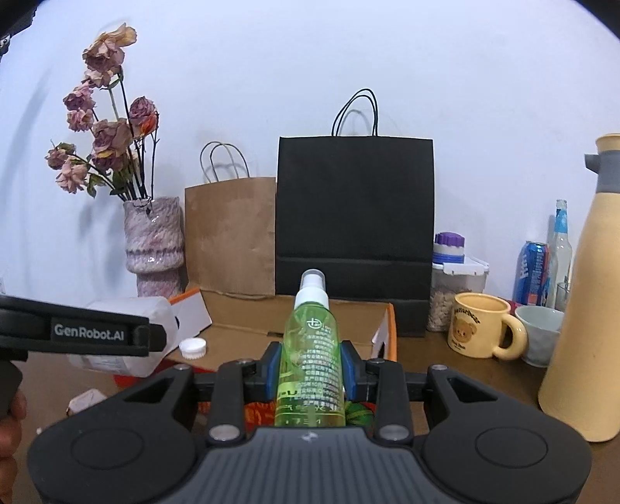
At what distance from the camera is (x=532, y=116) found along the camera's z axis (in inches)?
16.82

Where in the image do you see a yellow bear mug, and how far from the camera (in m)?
[479, 330], 0.363 m

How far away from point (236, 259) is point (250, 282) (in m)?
0.052

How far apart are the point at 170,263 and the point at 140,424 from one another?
536mm

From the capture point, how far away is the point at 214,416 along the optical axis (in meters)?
0.062

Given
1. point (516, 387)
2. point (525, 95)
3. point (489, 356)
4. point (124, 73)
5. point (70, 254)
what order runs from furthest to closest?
point (70, 254) → point (124, 73) → point (525, 95) → point (489, 356) → point (516, 387)

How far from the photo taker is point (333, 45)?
46.3 centimetres

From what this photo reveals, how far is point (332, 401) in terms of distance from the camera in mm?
107

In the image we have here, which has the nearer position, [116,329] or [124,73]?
[116,329]

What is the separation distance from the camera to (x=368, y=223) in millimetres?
439

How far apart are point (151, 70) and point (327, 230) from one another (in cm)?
65.3

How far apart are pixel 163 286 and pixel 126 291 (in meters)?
0.242

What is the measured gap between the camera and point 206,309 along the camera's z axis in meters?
0.494

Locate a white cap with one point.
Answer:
(193, 348)

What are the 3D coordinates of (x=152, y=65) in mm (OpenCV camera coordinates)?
(-417, -569, 514)

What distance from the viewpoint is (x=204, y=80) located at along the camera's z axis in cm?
51.6

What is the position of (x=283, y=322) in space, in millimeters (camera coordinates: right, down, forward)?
(-43, 68, 463)

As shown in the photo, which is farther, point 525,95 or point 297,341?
point 525,95

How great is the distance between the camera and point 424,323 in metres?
0.454

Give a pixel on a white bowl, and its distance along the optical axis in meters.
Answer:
(541, 333), 0.301 meters

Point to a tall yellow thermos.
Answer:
[589,310]

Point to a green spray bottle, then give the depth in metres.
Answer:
(310, 361), 0.120 metres
